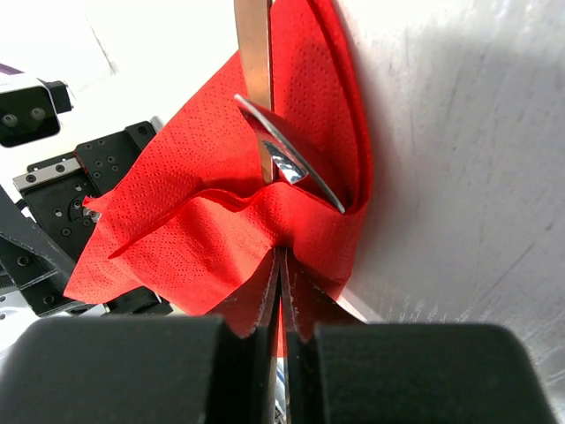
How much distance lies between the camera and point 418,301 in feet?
0.316

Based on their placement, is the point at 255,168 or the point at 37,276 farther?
the point at 37,276

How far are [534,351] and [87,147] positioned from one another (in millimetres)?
298

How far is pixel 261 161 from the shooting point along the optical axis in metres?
0.120

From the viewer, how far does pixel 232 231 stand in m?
0.136

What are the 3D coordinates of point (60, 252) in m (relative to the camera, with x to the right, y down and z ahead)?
(-0.134, 0.021, 0.205)

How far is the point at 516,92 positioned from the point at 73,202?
0.948 ft

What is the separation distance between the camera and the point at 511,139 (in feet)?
0.170

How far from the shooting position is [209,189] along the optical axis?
0.134 meters

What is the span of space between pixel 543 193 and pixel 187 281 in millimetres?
136

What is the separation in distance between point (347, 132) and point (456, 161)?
0.027 m

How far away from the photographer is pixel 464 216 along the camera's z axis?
0.220 ft

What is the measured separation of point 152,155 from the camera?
0.420ft

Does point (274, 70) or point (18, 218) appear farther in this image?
point (18, 218)

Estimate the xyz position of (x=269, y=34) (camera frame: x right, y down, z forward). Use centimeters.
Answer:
(-0.3, -4.4, 8.3)

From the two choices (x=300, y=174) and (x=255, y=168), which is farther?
(x=255, y=168)

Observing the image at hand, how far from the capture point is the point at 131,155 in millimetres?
287

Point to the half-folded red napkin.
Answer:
(177, 220)
